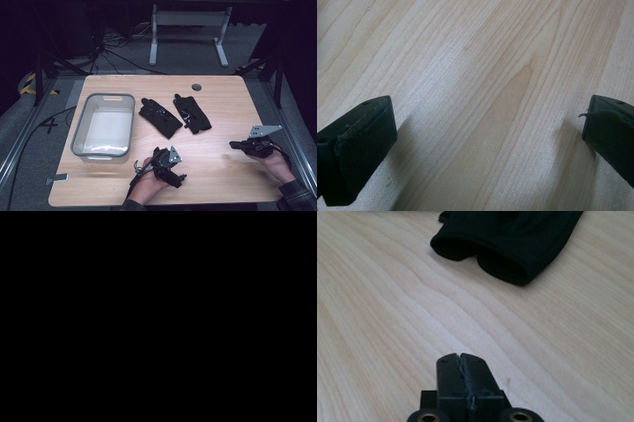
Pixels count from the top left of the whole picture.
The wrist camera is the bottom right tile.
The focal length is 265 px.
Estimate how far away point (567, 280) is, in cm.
19.3
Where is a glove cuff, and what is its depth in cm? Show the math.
Position in the image: (510, 239)
Edges: (432, 248), (563, 248)
Span in the image = 563 - 432 = 131 px
Real span ≈ 10.3 cm
Depth = focal length × real span / span in the image = 265 × 10.3 / 131 = 20.8 cm
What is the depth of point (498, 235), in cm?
20.5
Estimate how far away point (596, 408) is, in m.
0.14
